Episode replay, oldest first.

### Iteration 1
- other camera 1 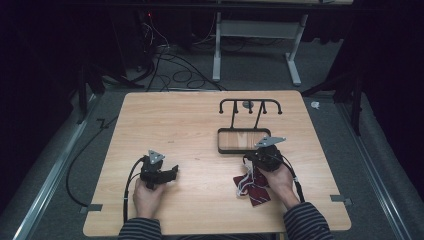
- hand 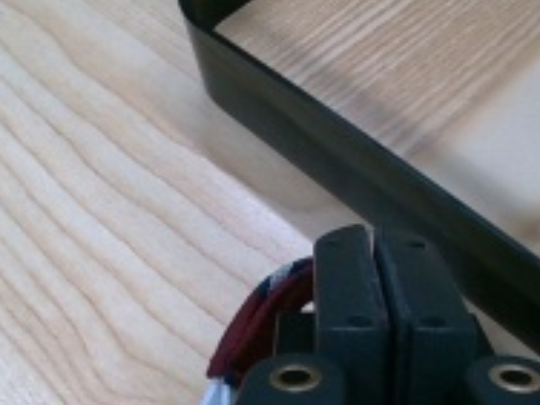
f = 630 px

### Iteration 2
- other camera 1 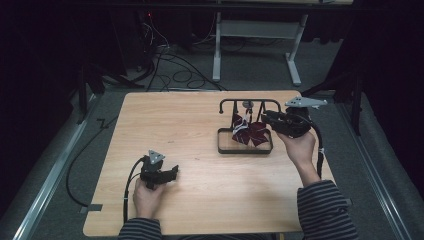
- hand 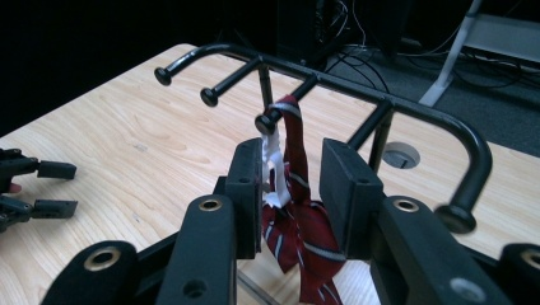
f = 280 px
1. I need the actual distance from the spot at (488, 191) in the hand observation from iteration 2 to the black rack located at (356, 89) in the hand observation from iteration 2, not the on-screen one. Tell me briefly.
About 273 mm, straight-line.
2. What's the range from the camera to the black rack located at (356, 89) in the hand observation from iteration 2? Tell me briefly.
Estimated at 152 mm.
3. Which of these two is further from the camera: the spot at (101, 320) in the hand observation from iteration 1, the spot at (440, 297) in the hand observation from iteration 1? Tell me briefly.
That's the spot at (101, 320) in the hand observation from iteration 1.
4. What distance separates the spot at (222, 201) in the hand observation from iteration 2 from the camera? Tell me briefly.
71 mm or so.
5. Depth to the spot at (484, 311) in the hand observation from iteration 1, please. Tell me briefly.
Maybe 140 mm.
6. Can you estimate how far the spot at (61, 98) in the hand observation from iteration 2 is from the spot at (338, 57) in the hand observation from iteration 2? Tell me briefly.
About 1470 mm apart.
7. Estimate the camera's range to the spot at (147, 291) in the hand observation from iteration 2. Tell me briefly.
Roughly 61 mm from the viewpoint.
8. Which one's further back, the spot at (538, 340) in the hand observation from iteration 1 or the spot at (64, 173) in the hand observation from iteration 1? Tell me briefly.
The spot at (64, 173) in the hand observation from iteration 1 sits farther back.
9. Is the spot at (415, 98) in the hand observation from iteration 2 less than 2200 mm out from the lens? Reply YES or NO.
YES
